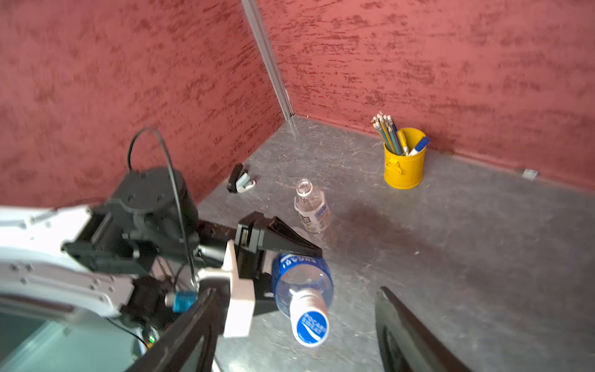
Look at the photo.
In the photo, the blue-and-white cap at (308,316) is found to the right of the gripper.
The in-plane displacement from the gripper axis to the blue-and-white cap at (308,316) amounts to 1 centimeter right and 7 centimeters down.
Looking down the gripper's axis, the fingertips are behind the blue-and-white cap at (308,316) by 4 centimeters.
